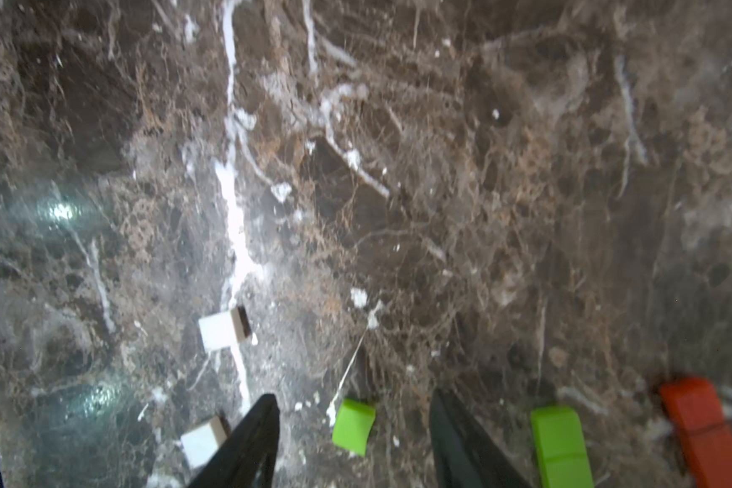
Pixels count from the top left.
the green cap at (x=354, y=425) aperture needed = 0.017 meters
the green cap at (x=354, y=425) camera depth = 0.134 meters
